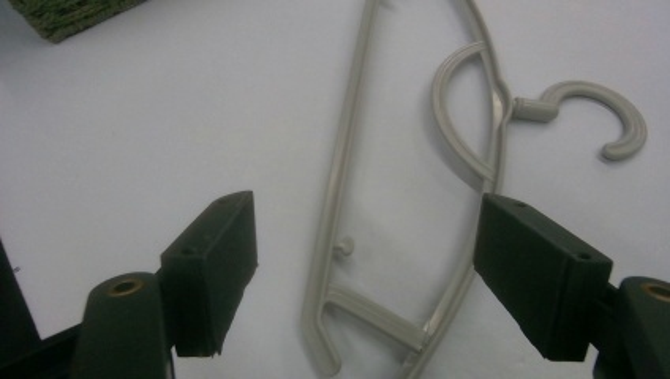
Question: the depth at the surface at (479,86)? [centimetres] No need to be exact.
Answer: That's 24 centimetres.

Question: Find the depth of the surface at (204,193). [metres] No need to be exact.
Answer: 0.21 metres from the camera.

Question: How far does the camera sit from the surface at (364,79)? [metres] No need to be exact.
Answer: About 0.25 metres.

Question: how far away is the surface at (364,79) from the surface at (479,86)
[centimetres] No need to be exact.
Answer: It's about 8 centimetres.

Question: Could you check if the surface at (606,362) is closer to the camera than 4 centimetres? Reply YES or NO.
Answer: NO

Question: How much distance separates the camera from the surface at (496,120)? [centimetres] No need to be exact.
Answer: Estimated at 22 centimetres.

